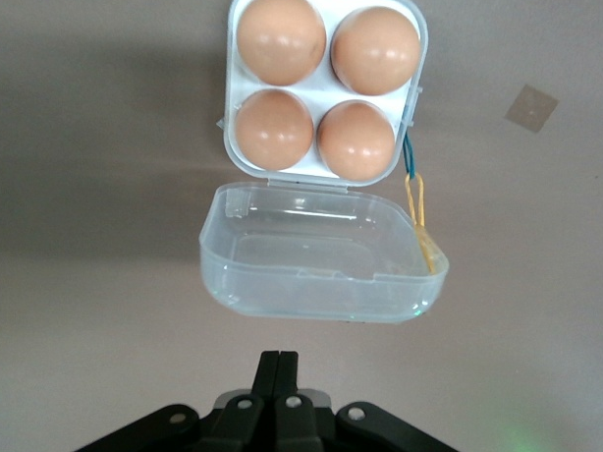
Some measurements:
Seen from the camera, the box seen at <322, 84> lies at a depth of twenty centimetres.
In this image, the depth of the spot at pixel <224, 372> is roughly thirty-five centimetres.
A string stretched from the box seen at <322, 84> to the spot at pixel <60, 204> would measure twenty centimetres.
Of the spot at pixel <415, 310> and the spot at pixel <521, 4>, nearest the camera position is the spot at pixel <415, 310>.
Between the spot at pixel <60, 204> and the spot at pixel <250, 187>, the object deeper in the scene is the spot at pixel <60, 204>.
The spot at pixel <20, 106> is at a depth of twenty-three centimetres.
From where the picture was taken, the spot at pixel <248, 45> is about seventeen centimetres away.
